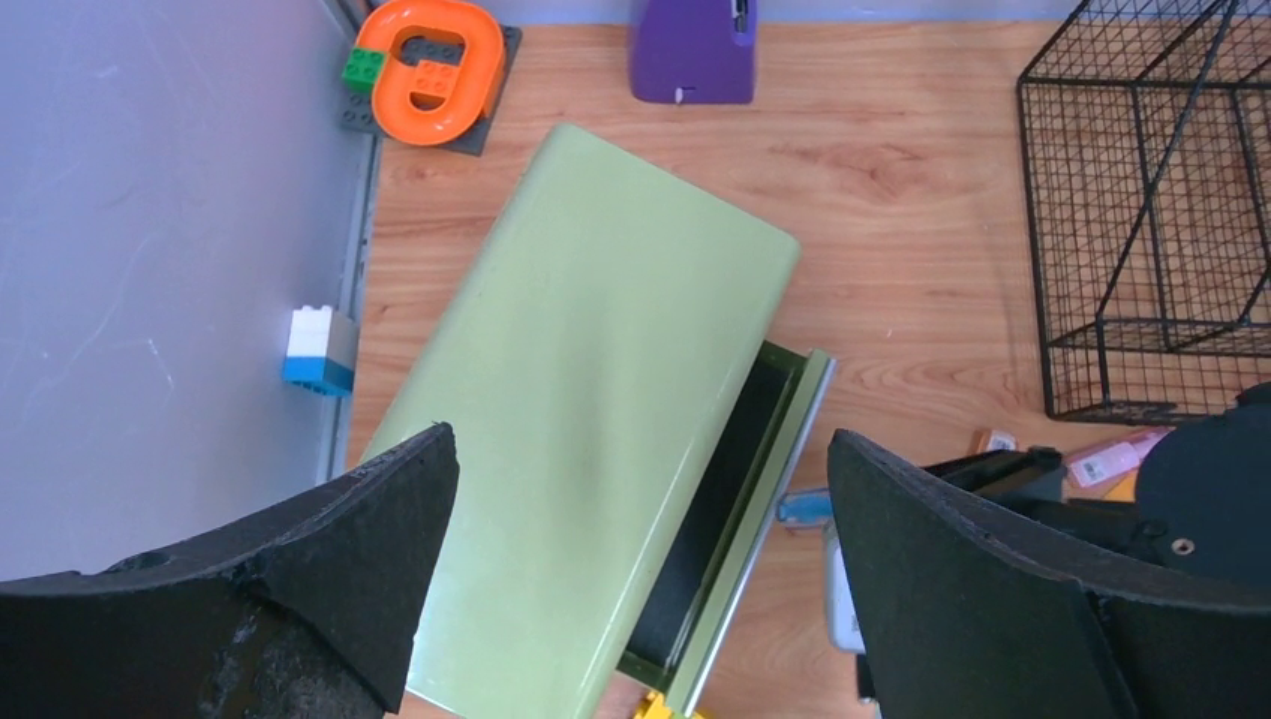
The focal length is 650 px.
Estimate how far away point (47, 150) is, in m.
0.303
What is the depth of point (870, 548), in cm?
12.2
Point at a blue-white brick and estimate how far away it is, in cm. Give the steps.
Position in the image: (319, 349)
Edge pixels: (315, 391), (326, 306)
Span in the image = √((326 - 315)² + (391 - 306)²) = 86 px
Actual span ≈ 6.7 cm
Distance from the camera = focal length × actual span / span in the image = 650 × 6.7 / 86 = 50.6 cm
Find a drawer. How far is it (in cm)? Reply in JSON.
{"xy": [738, 502], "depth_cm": 42.9}
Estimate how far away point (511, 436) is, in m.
0.302
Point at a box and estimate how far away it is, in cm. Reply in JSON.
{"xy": [585, 421], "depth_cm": 30.8}
